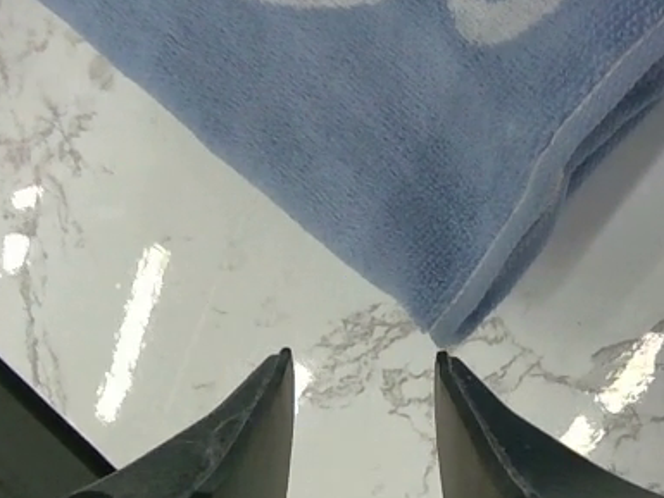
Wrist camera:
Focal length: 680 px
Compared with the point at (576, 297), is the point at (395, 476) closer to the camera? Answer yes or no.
No.
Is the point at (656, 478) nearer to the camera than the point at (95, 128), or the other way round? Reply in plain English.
Depth-wise, of the point at (95, 128) and the point at (656, 478), the nearer is the point at (656, 478).
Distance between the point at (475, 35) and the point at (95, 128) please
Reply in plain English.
Going straight from the point at (475, 35) to the point at (95, 128) covers 16.6 centimeters.
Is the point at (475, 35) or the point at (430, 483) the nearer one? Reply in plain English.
Of the point at (475, 35) and the point at (430, 483), the lower depth value goes to the point at (475, 35).
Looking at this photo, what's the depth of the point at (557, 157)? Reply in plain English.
The camera is separated from the point at (557, 157) by 15.7 centimeters.
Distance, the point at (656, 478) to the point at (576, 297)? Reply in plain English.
A straight line from the point at (656, 478) to the point at (576, 297) would be 5.9 centimeters long.
